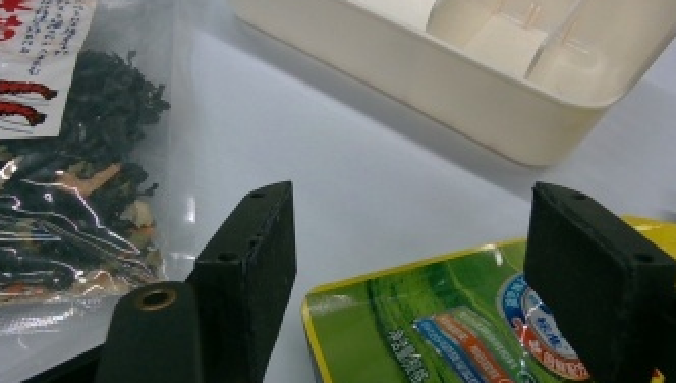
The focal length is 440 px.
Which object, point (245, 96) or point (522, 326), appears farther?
point (245, 96)

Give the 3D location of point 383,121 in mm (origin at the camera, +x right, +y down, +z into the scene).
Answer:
(24, -36, 225)

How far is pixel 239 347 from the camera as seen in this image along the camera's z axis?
7.4 centimetres

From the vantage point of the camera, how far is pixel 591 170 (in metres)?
0.215

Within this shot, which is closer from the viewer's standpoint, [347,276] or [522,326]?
[522,326]

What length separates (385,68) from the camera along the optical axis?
0.214 m

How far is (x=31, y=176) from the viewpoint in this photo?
189 mm

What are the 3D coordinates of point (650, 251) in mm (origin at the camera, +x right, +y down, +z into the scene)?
(52, 10, 69)

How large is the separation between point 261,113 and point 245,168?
0.036 meters

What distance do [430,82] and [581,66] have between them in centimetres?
12.7

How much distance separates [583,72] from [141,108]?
250 millimetres

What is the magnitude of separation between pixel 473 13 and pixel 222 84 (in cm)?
14.3

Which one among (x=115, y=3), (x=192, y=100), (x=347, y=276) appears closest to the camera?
(x=347, y=276)

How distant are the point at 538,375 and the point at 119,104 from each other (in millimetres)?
209

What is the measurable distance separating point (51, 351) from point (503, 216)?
0.580 ft

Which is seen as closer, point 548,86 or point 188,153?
point 188,153

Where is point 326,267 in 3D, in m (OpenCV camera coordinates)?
(-0.004, 0.030, 0.174)

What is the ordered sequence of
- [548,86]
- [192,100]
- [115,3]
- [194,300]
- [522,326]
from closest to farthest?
1. [194,300]
2. [522,326]
3. [192,100]
4. [548,86]
5. [115,3]

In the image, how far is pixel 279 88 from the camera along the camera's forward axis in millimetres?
235

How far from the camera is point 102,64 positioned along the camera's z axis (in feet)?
0.772

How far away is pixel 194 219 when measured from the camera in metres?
0.184

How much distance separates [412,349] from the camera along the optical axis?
130 millimetres

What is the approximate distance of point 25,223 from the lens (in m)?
0.176
